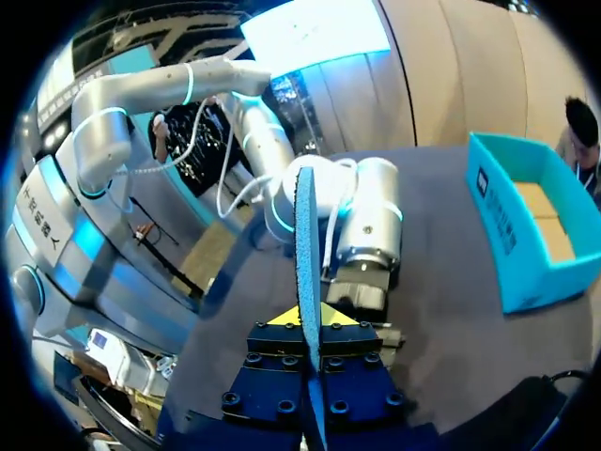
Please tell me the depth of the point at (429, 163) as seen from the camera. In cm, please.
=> I'd estimate 51.1 cm.
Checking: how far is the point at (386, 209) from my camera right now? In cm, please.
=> Looks like 27.6 cm.
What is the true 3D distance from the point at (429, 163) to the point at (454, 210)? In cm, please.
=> About 22.0 cm, straight-line.
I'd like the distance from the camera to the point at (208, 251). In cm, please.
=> 195.4 cm or so.
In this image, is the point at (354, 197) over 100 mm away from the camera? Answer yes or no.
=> yes
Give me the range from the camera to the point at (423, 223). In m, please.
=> 0.378 m, roughly.
